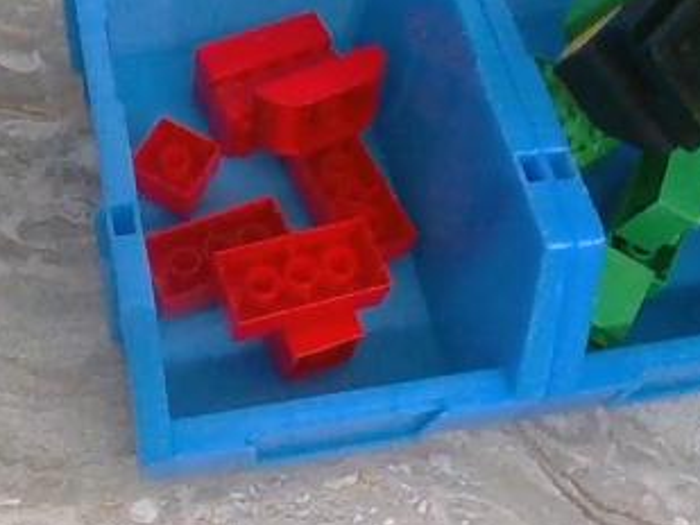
How far does the camera sit from point (664, 336), in centimetres? Digits only.
42.9
Looking at this photo, what's the depth of point (286, 198), in centimetres? Digits only.
42.1
Work out how far point (655, 166) is from point (664, 336). [centimetres] Digits only.
7.9
I wonder if point (572, 245) is further away from the camera than point (381, 311). Write 1 for yes and 0 for no.
0
Tell me how far it is between point (286, 198) and point (232, 26). [centimetres] Digits only.
9.4
In this picture, how far from the camera is point (232, 26), in centimetres? Digits only.
44.2
